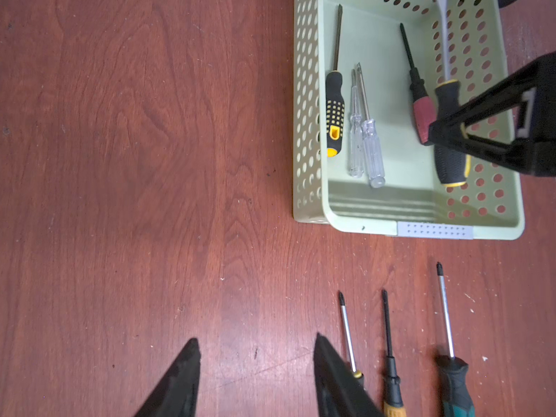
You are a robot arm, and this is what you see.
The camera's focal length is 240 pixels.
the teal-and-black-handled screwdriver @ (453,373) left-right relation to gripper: right
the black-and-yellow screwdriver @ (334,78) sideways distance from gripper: right 85 millimetres
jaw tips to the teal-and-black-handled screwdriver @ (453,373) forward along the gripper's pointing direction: 90 millimetres
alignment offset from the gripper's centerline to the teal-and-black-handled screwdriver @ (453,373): right 207 millimetres / down 177 millimetres
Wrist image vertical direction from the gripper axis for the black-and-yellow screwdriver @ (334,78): up
